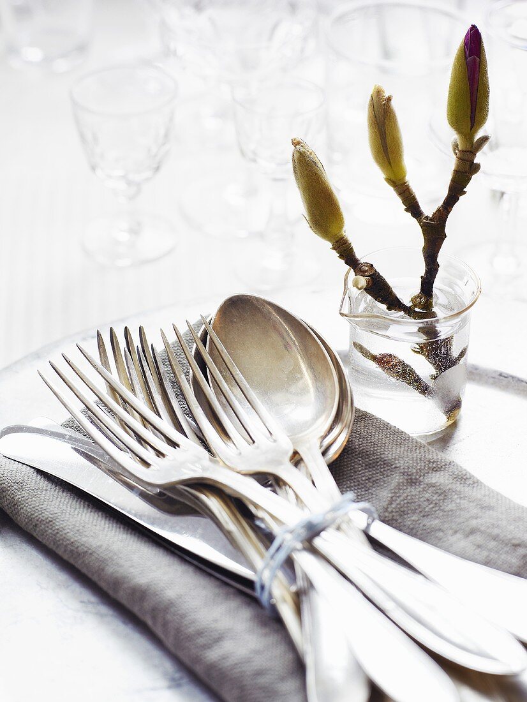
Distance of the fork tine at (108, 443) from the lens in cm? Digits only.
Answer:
42.6
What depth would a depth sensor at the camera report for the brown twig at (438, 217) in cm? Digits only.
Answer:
42.8
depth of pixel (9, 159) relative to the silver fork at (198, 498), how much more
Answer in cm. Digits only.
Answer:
33.5
